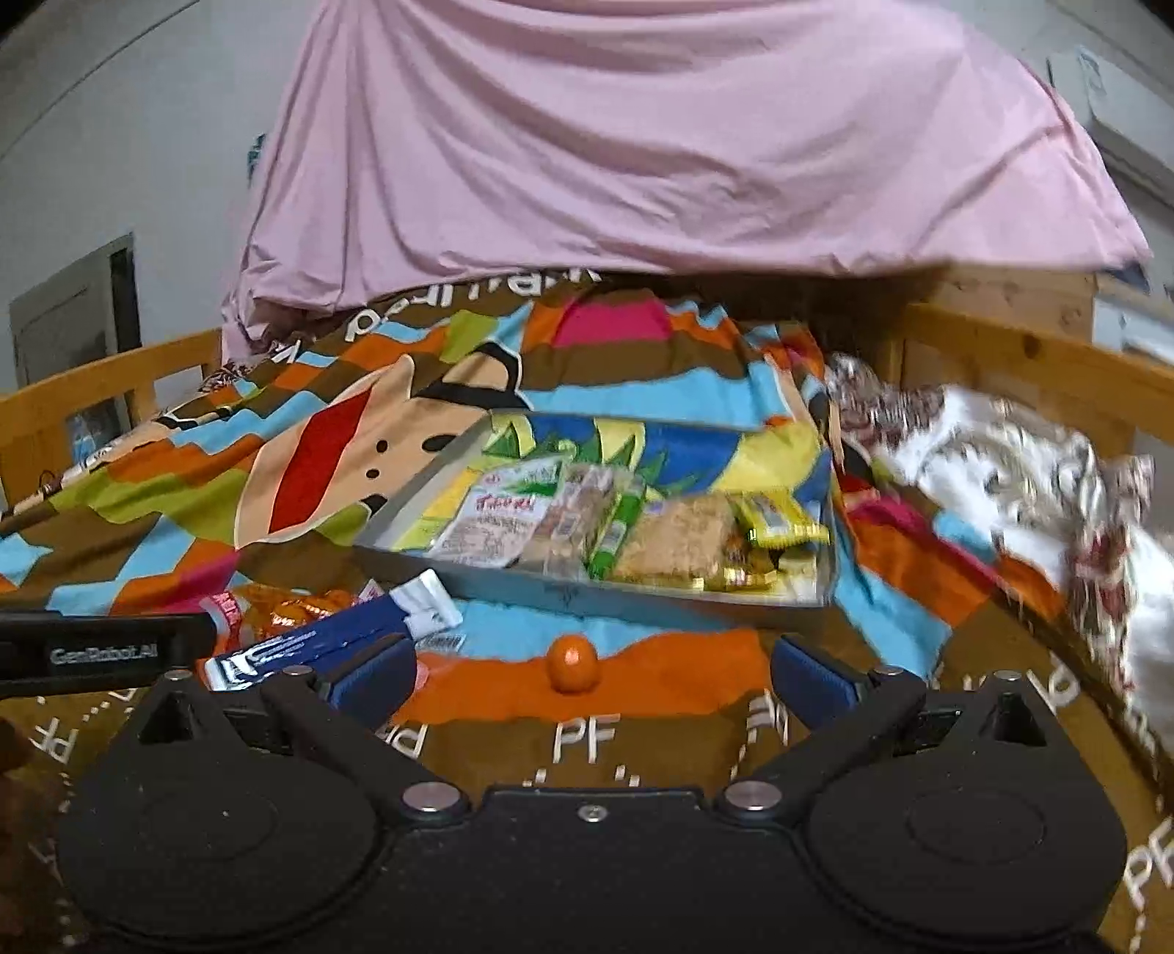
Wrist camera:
Determine the physical width of the small orange fruit.

0.030 m

Say which is nearer to the lens: the grey metal tray or the small orange fruit.

The small orange fruit

checking depth order, the white-and-green pack or the blue sachet nearer the camera?

The blue sachet

Tell me how far into the scene the floral cloth sits, measured from the camera.

0.330 m

Using depth, how far is the grey metal tray @ x=588, y=599 from the crispy bar @ x=679, y=544?

0.078 m

